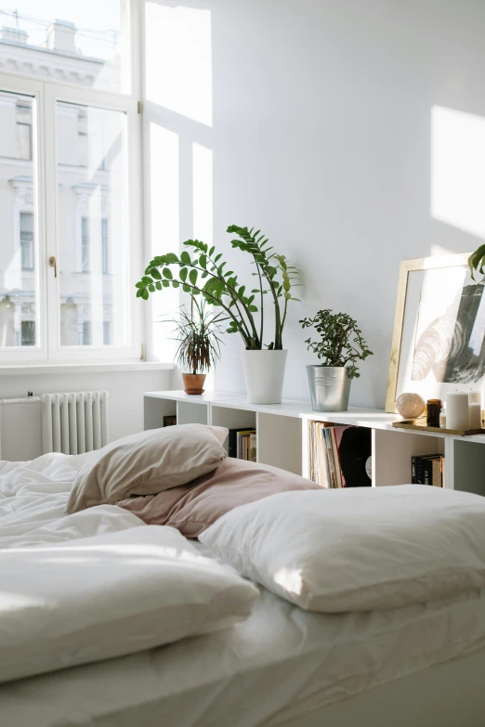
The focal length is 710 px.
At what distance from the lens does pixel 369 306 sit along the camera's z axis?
2.91 m

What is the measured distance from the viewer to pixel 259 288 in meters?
3.56

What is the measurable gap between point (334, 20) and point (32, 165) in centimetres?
202

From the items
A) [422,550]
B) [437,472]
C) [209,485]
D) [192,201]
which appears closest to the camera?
[422,550]

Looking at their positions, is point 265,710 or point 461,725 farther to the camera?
point 461,725

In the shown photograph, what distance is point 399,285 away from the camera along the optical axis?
2721 mm

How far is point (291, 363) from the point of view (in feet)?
11.0

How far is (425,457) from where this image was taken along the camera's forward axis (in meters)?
2.43

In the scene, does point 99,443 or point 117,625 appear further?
point 99,443

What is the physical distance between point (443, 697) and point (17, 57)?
4.12 m

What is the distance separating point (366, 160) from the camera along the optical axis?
2.91 metres

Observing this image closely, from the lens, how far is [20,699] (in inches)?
36.8

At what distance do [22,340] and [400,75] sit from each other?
256cm

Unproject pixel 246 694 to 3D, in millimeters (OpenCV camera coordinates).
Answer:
(6, 483, 1038)

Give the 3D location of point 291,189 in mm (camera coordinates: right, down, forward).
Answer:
(227, -810, 3320)

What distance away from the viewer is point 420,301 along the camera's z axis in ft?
8.63

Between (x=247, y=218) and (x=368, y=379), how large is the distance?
118 centimetres

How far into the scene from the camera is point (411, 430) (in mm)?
2271

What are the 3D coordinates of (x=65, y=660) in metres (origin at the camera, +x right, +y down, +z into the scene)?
(-0.24, 0.41, 0.98)

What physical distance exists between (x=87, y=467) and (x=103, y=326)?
8.43 feet

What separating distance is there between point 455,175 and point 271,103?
125cm

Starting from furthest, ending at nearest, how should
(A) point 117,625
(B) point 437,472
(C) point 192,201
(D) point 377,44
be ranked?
1. (C) point 192,201
2. (D) point 377,44
3. (B) point 437,472
4. (A) point 117,625
